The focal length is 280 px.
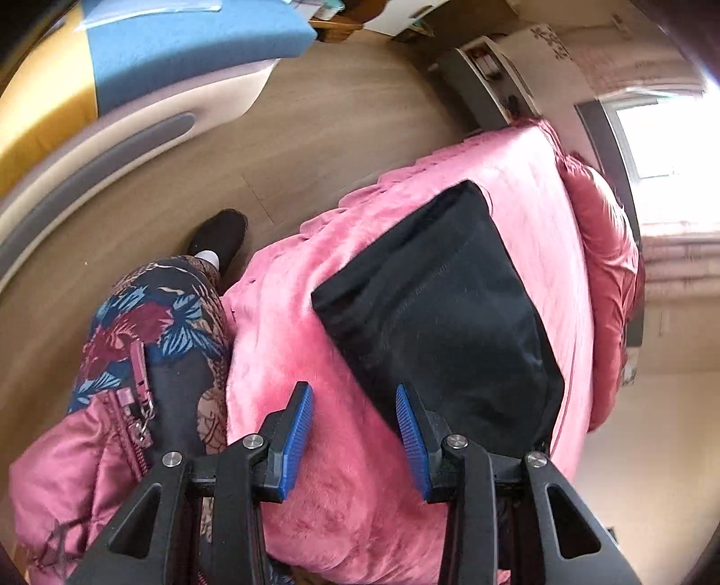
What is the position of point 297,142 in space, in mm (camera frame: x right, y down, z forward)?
(-164, -495, 679)

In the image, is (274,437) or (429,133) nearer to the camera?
(274,437)

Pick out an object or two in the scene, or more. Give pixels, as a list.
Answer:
- pants (446, 315)

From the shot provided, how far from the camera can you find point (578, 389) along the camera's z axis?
2.140ft

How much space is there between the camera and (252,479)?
6.3 cm

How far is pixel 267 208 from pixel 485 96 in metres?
1.373

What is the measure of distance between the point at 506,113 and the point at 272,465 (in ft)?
5.713

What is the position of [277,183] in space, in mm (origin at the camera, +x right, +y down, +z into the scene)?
(-201, -339, 644)

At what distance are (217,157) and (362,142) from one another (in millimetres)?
501

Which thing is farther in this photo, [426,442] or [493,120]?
[493,120]

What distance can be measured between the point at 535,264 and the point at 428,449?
43.1cm

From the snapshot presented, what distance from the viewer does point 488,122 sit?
111.3 centimetres

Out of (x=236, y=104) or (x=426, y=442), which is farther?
(x=236, y=104)

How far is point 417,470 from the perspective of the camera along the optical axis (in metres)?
0.075

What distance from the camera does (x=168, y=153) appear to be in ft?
1.549

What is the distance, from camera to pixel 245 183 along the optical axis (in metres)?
0.594

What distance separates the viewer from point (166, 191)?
1.583ft

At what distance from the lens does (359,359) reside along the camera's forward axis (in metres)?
0.158
